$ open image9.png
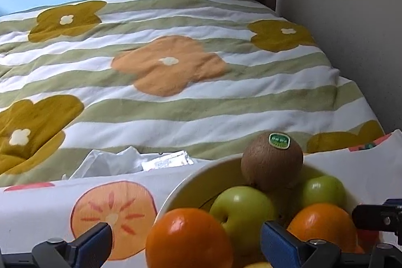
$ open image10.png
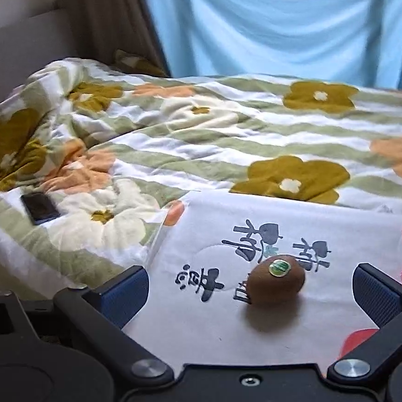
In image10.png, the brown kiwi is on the right.
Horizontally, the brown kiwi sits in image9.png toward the right.
